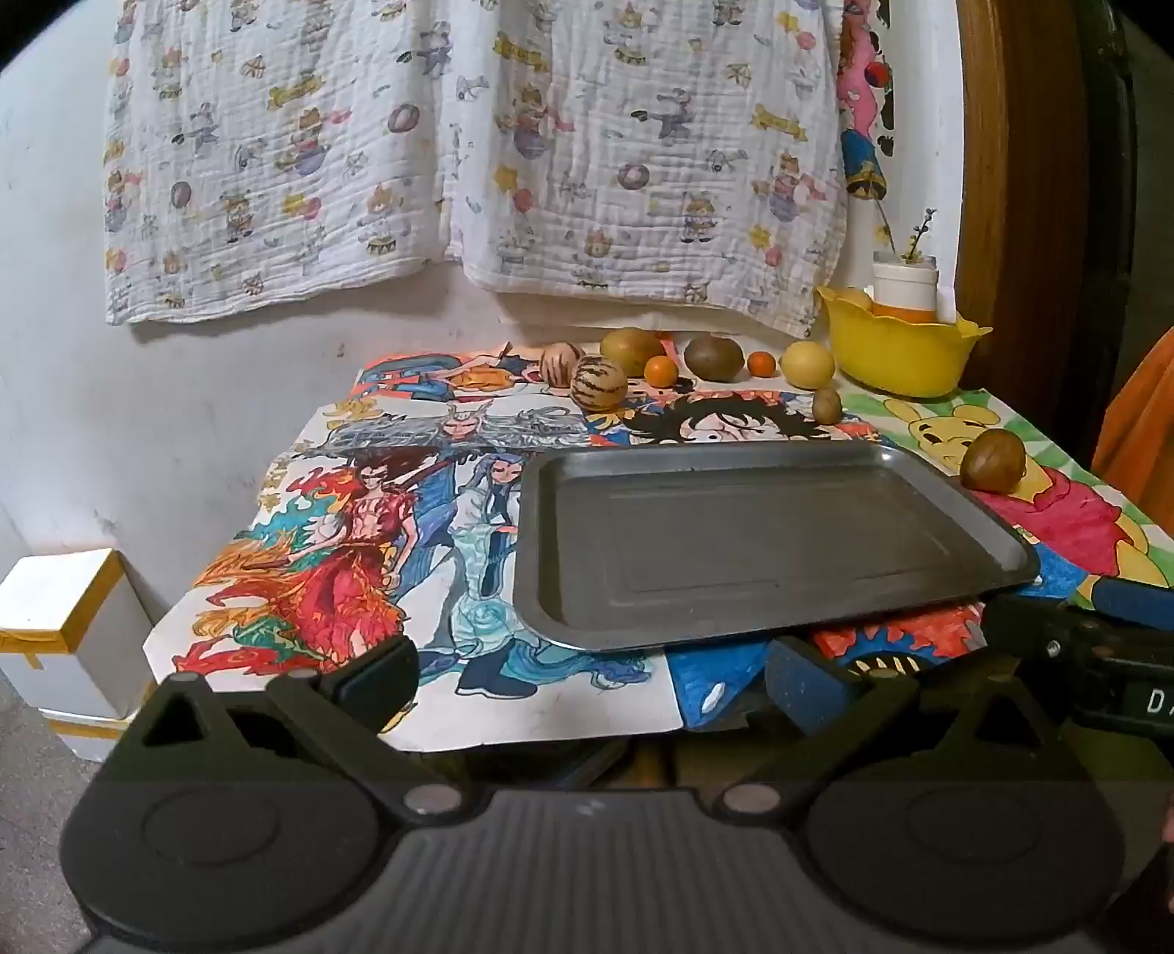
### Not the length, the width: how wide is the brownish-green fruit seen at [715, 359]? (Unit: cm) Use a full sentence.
For the brownish-green fruit seen at [715, 359], the width is 6.6 cm.

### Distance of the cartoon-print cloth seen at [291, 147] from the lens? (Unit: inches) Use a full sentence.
The distance between the lens and the cartoon-print cloth seen at [291, 147] is 17.9 in.

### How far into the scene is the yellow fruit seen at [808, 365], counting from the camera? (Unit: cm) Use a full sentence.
The camera is separated from the yellow fruit seen at [808, 365] by 54.5 cm.

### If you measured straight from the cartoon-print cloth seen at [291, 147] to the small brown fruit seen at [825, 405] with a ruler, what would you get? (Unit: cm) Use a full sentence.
The segment joining the cartoon-print cloth seen at [291, 147] and the small brown fruit seen at [825, 405] has a length of 65.8 cm.

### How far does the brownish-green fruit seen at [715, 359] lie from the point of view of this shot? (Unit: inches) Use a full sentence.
The distance between the lens and the brownish-green fruit seen at [715, 359] is 22.0 in.

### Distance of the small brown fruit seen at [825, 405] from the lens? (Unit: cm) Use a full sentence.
The depth of the small brown fruit seen at [825, 405] is 47.5 cm.

